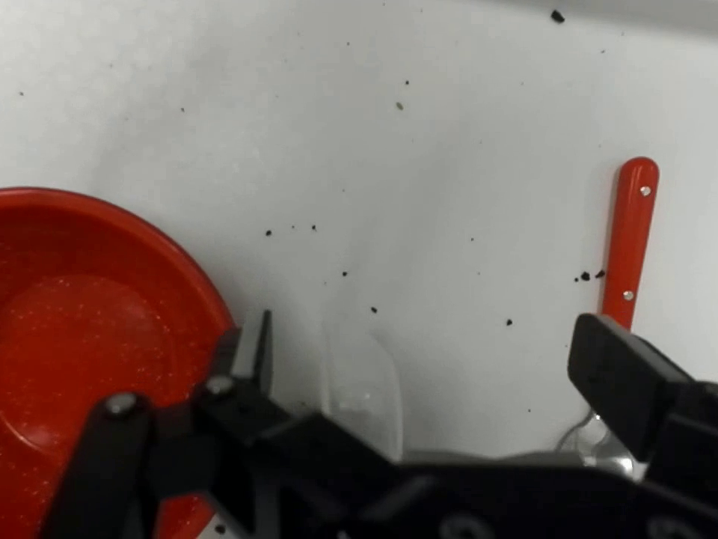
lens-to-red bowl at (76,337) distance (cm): 25
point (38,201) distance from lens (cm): 19
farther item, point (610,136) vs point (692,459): point (610,136)
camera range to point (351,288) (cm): 27
